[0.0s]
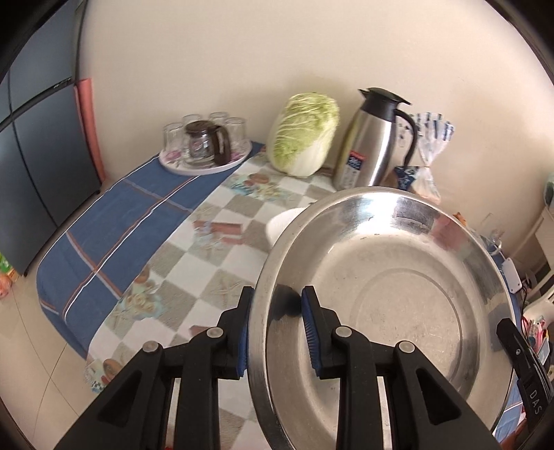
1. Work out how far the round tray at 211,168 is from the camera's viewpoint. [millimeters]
483
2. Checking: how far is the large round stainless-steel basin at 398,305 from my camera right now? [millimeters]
135
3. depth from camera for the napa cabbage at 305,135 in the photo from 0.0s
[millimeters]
408
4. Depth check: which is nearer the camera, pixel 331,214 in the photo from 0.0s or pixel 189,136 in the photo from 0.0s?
pixel 331,214 in the photo from 0.0s
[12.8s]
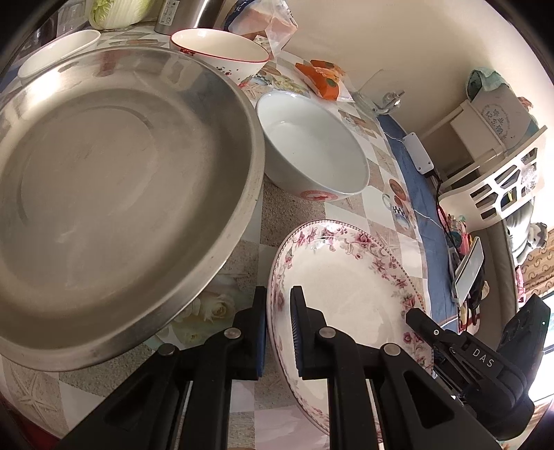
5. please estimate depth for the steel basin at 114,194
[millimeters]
93
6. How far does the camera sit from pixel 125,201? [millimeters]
95
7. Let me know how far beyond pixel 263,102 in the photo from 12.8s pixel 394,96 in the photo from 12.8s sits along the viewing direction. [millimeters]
196
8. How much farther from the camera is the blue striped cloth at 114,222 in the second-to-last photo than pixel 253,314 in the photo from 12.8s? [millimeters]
262
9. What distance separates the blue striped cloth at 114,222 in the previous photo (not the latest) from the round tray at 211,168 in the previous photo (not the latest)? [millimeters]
263
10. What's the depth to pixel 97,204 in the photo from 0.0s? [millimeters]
383
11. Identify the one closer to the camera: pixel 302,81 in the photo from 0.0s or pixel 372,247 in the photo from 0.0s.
pixel 372,247 in the photo from 0.0s
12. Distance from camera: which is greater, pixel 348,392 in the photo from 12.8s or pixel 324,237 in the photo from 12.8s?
pixel 324,237 in the photo from 12.8s
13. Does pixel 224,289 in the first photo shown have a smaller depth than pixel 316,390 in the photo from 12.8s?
No
